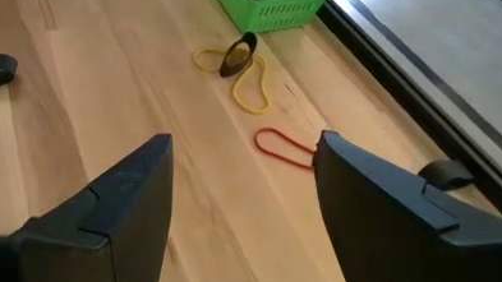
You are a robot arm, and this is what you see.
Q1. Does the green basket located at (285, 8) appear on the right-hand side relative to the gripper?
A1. Yep

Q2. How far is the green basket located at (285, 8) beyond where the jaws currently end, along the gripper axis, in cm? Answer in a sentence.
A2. To be level with the green basket located at (285, 8), the gripper must still advance 35.3 centimeters.

